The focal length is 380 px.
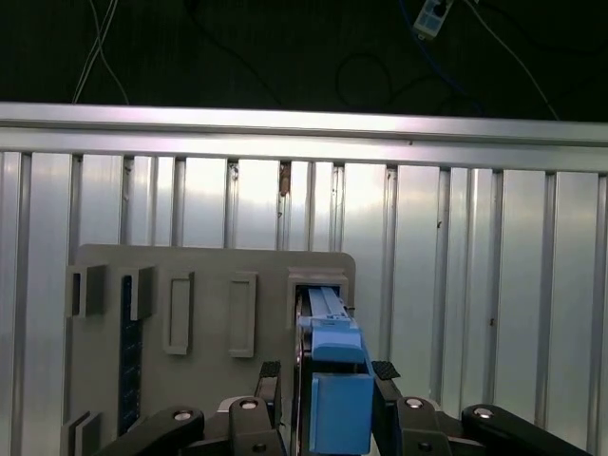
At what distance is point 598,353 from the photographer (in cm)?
28.1

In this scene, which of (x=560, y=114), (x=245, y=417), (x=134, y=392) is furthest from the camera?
(x=560, y=114)

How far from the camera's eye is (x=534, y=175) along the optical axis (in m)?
0.28

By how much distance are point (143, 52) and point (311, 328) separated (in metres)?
1.23

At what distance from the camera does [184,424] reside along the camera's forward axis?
10.0 centimetres

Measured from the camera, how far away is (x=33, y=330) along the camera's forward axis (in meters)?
0.29

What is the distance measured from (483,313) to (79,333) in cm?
30.4

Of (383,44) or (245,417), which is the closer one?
(245,417)

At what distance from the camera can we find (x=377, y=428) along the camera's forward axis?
4.80 inches

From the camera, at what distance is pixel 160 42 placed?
3.686 feet

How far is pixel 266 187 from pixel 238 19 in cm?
103.8

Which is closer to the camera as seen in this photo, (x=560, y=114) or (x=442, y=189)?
(x=442, y=189)

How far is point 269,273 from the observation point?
0.28 m

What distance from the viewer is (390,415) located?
11.2 cm

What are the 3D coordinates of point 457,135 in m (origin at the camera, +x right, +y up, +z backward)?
(0.117, 0.072, -0.281)

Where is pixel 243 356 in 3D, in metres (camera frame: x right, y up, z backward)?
(-0.041, -0.088, -0.265)

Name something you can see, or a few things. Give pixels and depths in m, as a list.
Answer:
- smooth moulded blue plastic rail (337,356): 0.125 m

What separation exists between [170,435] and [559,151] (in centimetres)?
31.4
